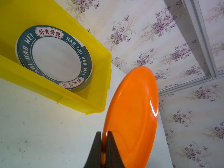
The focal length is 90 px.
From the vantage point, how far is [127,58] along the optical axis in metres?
0.593

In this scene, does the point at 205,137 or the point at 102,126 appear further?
the point at 205,137

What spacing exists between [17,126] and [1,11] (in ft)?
0.981

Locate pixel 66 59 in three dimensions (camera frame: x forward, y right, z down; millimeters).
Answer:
(281, -142, -71)

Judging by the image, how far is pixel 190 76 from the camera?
0.745 m

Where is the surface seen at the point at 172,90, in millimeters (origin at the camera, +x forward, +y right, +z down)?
(850, 515, 48)

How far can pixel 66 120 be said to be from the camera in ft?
0.890

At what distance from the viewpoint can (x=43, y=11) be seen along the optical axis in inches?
11.07

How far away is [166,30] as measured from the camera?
48.1 cm

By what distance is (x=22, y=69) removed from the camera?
0.516 feet

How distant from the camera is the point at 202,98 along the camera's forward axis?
72.5 centimetres

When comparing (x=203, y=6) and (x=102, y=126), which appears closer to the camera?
(x=102, y=126)

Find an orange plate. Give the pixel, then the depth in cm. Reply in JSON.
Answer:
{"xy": [132, 116], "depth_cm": 13.7}

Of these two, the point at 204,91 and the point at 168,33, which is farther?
the point at 204,91

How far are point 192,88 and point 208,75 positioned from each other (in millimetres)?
123

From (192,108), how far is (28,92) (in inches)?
37.97

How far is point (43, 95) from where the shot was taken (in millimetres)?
246

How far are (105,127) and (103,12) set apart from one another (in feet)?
1.472
